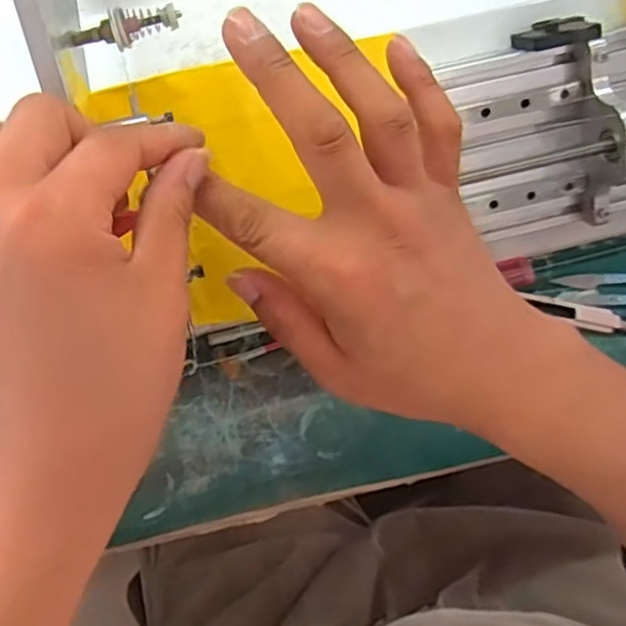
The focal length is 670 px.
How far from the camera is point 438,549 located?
0.582 meters

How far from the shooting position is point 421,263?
0.284 metres

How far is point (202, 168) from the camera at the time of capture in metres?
0.271

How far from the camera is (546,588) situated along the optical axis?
55.8 cm

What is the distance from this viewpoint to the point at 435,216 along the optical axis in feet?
0.952

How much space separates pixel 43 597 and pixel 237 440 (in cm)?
21.8

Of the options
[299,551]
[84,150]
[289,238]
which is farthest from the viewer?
[299,551]

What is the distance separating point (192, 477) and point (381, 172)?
24.9 cm

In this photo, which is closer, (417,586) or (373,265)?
(373,265)

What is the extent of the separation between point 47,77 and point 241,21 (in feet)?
0.296

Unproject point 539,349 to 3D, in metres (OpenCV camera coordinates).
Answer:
(0.100, 0.014, 0.315)

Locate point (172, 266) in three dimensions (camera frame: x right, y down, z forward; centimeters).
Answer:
(-5.4, -1.8, 24.9)

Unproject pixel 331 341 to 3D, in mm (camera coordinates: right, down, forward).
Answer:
(7, 11, 301)

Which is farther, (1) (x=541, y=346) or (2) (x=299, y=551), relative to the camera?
(2) (x=299, y=551)

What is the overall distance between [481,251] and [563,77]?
16.3 centimetres

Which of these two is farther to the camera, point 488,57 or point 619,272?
point 619,272

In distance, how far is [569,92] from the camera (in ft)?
1.318

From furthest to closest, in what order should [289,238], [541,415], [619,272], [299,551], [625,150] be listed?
1. [299,551]
2. [619,272]
3. [625,150]
4. [541,415]
5. [289,238]

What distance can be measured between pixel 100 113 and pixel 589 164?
11.68 inches

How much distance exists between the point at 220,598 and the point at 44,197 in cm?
41.5

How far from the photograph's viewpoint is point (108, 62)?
367mm

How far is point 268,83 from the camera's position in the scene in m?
0.253

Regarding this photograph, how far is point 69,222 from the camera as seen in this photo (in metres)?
0.212
